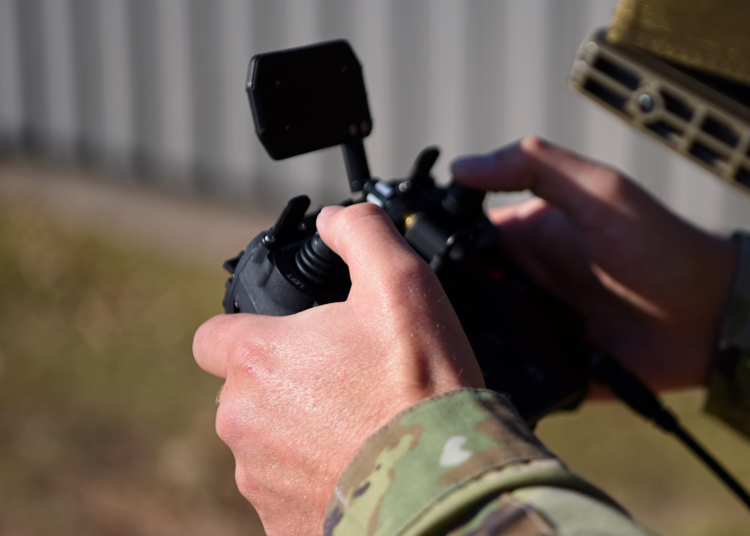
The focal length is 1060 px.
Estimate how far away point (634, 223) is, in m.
0.549
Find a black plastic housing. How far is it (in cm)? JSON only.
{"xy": [307, 98], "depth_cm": 42.0}
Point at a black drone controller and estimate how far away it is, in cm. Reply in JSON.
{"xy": [421, 215], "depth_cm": 44.0}
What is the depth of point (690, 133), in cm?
44.6
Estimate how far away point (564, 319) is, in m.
0.495
